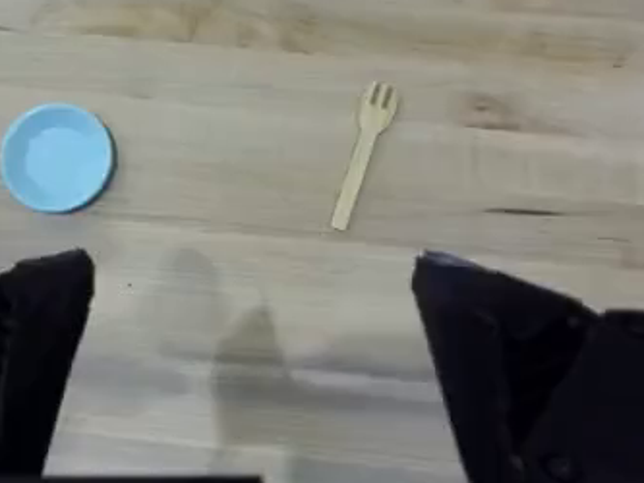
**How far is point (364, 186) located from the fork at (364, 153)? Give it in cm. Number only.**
2.3

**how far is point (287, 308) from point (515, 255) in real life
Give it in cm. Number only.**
16.0

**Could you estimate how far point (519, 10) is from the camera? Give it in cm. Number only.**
52.8

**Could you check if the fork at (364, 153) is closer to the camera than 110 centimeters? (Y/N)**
Y

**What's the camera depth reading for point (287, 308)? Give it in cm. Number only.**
48.2

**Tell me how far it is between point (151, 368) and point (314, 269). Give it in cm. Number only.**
12.9

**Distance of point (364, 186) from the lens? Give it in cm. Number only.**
49.9

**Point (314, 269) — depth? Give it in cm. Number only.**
48.8

